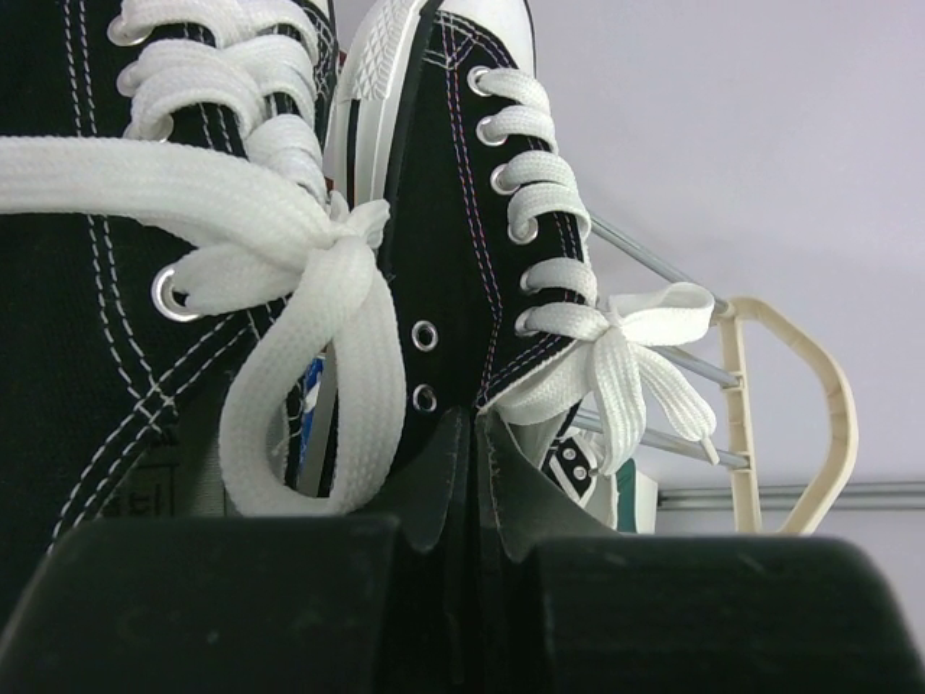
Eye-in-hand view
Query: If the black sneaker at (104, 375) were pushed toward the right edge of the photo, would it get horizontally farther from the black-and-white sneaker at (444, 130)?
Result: No.
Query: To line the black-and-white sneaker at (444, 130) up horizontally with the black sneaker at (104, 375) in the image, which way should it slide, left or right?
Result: Left.
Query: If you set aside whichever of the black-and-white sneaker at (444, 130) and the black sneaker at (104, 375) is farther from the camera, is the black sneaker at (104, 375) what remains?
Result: Yes.
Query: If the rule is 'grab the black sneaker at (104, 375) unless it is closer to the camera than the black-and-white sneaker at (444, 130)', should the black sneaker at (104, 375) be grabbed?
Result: No.
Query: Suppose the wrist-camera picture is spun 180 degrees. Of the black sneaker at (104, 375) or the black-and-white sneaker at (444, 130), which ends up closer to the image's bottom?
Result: The black-and-white sneaker.
